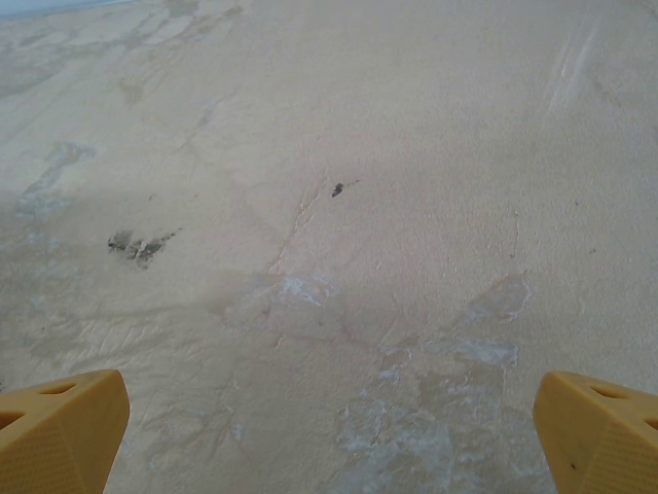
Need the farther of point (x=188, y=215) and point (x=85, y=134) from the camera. Point (x=85, y=134), it's more distant.
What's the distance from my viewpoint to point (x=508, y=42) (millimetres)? Maybe 242 millimetres.
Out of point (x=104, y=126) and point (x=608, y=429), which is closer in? Point (x=608, y=429) is nearer the lens.
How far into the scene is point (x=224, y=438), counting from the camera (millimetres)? 138 millimetres.
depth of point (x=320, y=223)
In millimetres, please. Around 185 millimetres.
